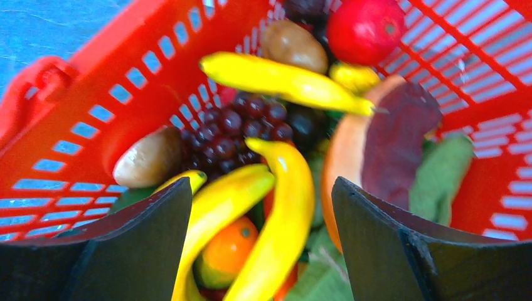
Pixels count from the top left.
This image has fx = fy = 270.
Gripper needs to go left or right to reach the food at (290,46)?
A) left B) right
B
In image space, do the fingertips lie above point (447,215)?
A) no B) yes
B
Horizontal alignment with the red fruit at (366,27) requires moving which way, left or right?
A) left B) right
B
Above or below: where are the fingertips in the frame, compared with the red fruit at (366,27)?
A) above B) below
B
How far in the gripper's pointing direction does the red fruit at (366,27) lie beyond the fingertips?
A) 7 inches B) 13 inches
A
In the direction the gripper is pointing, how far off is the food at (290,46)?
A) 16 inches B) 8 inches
B
